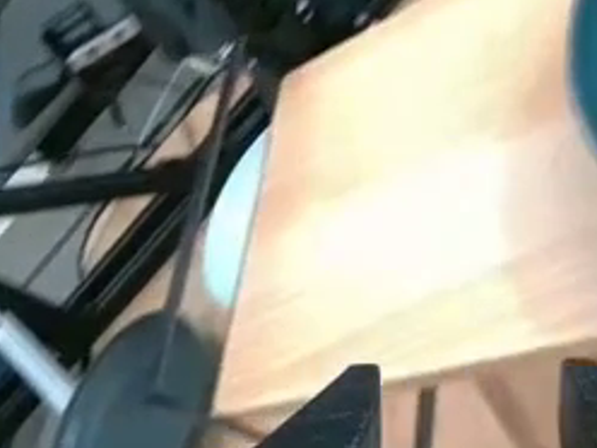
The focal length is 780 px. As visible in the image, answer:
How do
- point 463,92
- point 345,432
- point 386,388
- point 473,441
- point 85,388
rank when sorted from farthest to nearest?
point 85,388 > point 473,441 > point 463,92 > point 386,388 > point 345,432

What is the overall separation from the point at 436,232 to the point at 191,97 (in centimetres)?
67.2

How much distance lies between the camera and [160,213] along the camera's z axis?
0.795 metres

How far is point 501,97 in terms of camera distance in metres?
0.307

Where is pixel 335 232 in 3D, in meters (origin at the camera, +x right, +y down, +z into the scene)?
(0.018, 0.004, 0.345)

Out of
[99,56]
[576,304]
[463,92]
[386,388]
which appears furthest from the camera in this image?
[99,56]

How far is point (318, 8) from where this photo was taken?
2.296ft

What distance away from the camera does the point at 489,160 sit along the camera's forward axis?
0.966 feet

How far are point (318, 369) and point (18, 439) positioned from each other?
0.651 meters

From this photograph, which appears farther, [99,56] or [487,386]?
[99,56]

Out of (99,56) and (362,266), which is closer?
(362,266)

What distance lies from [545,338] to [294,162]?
18.8cm

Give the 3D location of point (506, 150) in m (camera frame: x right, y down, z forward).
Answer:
(0.079, -0.028, 0.291)

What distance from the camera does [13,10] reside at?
1493mm

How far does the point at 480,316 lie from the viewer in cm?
26.2

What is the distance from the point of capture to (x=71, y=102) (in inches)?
41.81

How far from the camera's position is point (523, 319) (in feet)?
0.812

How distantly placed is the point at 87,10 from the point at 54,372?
37.8 centimetres

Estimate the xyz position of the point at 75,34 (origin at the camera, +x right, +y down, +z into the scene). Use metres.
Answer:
(-0.134, -0.115, 0.508)

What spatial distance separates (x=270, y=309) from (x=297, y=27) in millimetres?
391

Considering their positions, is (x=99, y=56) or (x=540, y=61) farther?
(x=99, y=56)

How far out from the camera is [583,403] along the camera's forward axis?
0.086 m

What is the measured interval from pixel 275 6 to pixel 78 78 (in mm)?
133
